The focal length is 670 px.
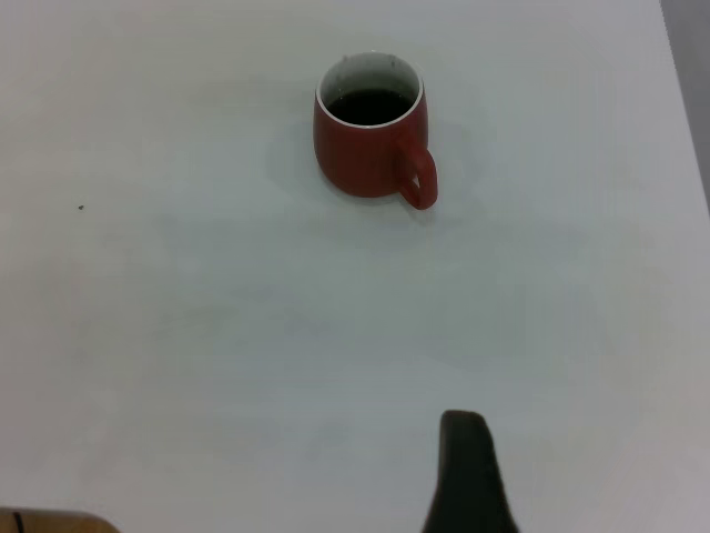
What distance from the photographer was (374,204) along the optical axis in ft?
1.843

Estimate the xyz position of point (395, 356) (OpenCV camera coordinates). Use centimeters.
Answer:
(3.4, 6.3, 49.8)

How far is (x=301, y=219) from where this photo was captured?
55.5cm

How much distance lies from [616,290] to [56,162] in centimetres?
47.4

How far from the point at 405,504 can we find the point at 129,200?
0.329 m

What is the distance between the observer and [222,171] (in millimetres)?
579

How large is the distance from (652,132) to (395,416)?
344mm

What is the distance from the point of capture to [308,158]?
585 millimetres

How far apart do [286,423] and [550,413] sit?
7.30 inches

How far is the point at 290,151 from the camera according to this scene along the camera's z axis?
1.932 feet

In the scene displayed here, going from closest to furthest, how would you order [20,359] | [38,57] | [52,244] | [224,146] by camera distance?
1. [20,359]
2. [52,244]
3. [224,146]
4. [38,57]

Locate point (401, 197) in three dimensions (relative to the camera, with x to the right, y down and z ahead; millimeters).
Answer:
(44, -63, 565)

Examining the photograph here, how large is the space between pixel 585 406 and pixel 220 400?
0.258 m

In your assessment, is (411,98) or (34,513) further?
(411,98)

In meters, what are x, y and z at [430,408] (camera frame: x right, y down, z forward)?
(0.058, 0.096, 0.479)

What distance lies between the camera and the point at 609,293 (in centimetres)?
52.1

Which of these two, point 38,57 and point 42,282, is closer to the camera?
point 42,282

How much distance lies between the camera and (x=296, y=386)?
48.7 cm

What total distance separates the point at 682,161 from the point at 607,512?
1.009 feet

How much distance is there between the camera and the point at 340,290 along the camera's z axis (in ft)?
1.719

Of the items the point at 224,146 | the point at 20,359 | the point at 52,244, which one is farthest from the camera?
the point at 224,146

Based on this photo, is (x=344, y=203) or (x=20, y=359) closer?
(x=20, y=359)

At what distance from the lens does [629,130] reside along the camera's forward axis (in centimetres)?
59.6
